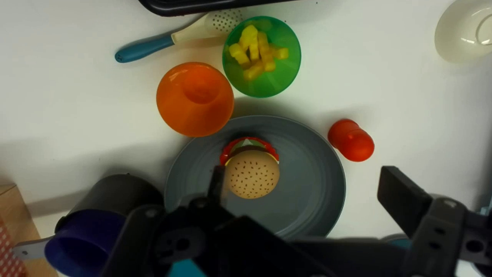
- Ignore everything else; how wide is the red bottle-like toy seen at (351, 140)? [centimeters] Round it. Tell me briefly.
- Something like 4 cm.
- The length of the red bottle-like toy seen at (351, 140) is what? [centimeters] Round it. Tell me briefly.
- About 7 cm, I think.
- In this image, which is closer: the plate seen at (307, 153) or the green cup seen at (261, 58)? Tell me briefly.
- The green cup is closer to the camera.
